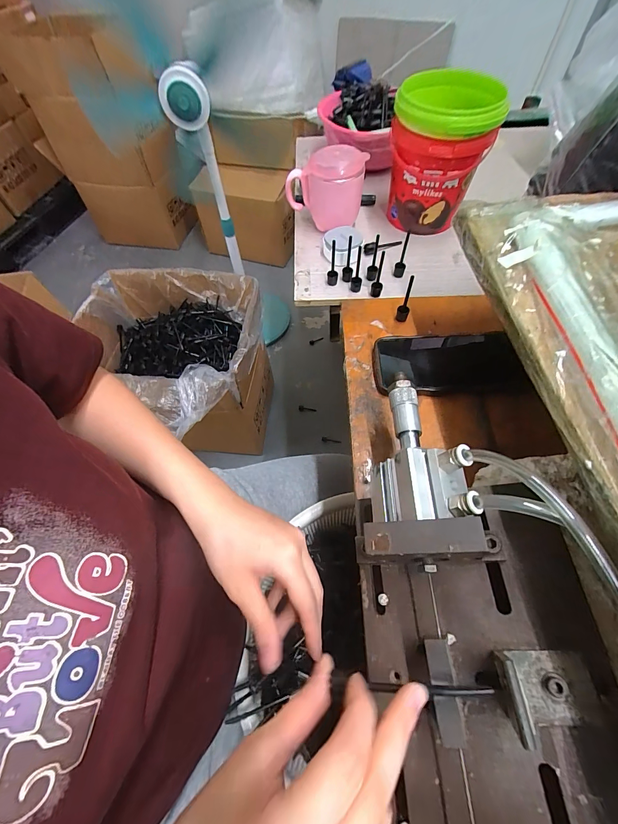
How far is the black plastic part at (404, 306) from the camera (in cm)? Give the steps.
Endpoints: (411, 275), (401, 323)
Actual span ≈ 5.9 cm
Span in the image = √((411 - 401)² + (323 - 275)²) = 49 px
Focal length ≈ 330 px
Distance = focal length · actual span / span in the image = 330 · 5.9 / 49 = 39.7 cm
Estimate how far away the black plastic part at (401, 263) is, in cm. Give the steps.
Endpoints: (408, 232), (397, 278)
Actual span ≈ 6.4 cm
Span in the image = √((408 - 397)² + (278 - 232)²) = 47 px
Distance = focal length · actual span / span in the image = 330 · 6.4 / 47 = 44.9 cm
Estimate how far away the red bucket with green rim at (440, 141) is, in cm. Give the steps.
Endpoints: (442, 68), (442, 233)
Actual span ≈ 23.8 cm
Span in the image = 233 - 68 = 165 px
Distance = focal length · actual span / span in the image = 330 · 23.8 / 165 = 47.6 cm
